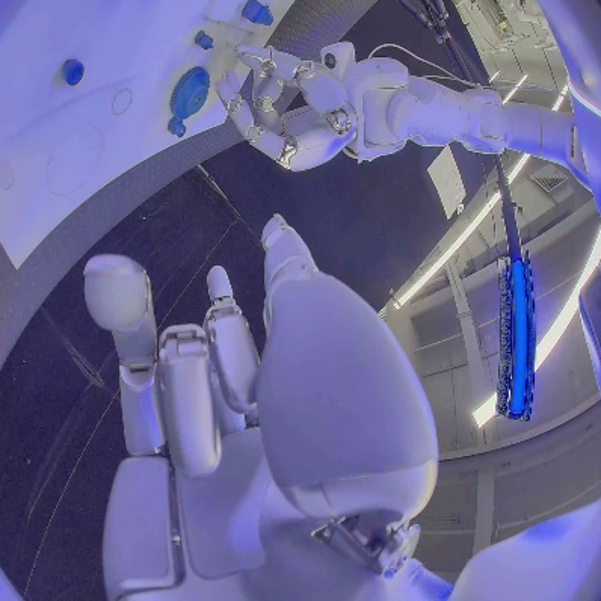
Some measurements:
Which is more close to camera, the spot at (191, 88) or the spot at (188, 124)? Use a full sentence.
Looking at the spot at (191, 88) and the spot at (188, 124), the camera sits closer to the spot at (191, 88).
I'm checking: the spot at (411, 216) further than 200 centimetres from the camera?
No
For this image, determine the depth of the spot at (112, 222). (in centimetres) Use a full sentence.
The image puts the spot at (112, 222) at a depth of 21.5 centimetres.
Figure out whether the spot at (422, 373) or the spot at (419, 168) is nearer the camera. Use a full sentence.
Between the spot at (419, 168) and the spot at (422, 373), the one more in the foreground is the spot at (419, 168).
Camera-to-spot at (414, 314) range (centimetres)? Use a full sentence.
From the lens, the spot at (414, 314) is about 274.4 centimetres away.
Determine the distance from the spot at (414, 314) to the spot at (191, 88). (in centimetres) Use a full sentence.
A straight line from the spot at (414, 314) to the spot at (191, 88) would be 316.1 centimetres long.
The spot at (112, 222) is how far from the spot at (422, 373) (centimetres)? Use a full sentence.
distance from the spot at (422, 373) to the spot at (112, 222) is roughly 296.7 centimetres
